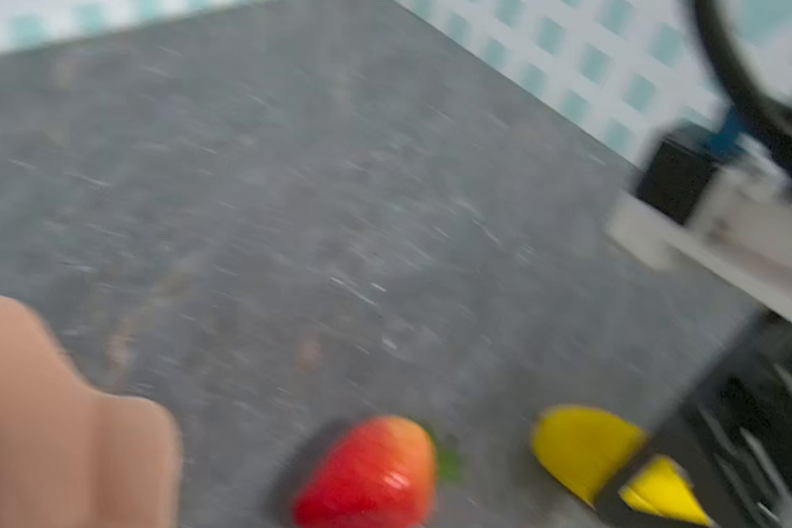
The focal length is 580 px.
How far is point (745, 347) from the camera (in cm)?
21.7
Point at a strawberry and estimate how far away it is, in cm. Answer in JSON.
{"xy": [368, 496], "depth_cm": 27.5}
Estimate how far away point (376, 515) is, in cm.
28.0
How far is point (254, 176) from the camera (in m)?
0.468
